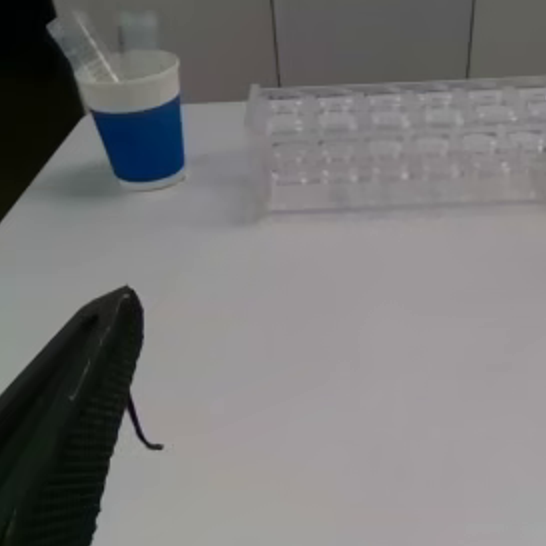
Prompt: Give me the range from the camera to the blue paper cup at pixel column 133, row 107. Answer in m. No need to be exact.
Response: Roughly 0.48 metres from the viewpoint.

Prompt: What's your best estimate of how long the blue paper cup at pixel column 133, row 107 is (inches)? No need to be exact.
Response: Around 4 inches, longest side.

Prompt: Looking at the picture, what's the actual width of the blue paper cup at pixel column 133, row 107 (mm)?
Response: The blue paper cup at pixel column 133, row 107: about 63 millimetres.

